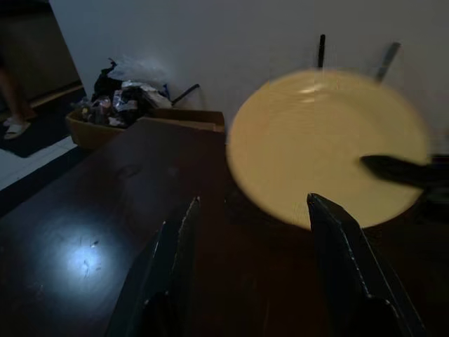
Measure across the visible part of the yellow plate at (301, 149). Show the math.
Actual span ≈ 20.4 cm
Opposite edges: (226, 149), (430, 149)
Span in the image = 430 - 226 = 204 px
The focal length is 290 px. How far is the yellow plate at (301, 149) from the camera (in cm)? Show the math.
Distance = focal length × actual span / span in the image = 290 × 20.4 / 204 = 29.0 cm
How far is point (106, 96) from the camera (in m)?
1.38
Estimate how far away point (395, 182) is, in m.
0.28
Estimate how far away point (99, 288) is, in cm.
32.5
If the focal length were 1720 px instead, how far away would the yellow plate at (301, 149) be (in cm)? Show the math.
Distance = focal length × actual span / span in the image = 1720 × 20.4 / 204 = 172.0 cm
